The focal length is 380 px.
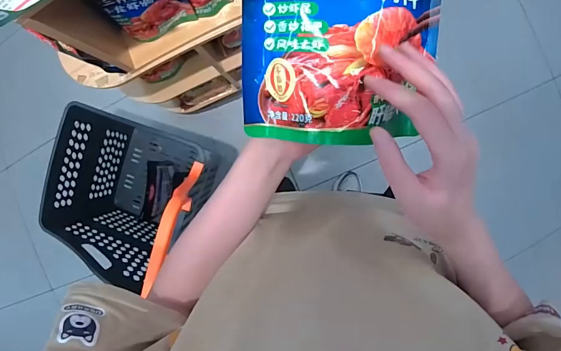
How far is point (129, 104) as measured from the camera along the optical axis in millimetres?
1503

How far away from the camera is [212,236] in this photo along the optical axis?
0.367 metres

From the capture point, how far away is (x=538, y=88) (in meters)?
1.458

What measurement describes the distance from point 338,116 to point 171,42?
1.891ft

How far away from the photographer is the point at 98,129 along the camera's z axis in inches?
43.83

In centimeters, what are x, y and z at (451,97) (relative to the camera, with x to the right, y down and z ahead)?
(11.4, -5.1, 23.4)

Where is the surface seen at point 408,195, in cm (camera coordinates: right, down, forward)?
(8.6, 1.4, 24.7)

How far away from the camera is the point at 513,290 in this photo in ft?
1.019

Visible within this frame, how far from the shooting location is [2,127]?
1.532m

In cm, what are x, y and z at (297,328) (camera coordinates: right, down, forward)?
(1.1, 9.5, 22.3)

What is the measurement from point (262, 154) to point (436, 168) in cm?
17.2

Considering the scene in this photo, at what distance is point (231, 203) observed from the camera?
0.364 metres

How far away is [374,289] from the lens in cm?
27.4

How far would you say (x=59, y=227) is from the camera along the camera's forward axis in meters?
1.002
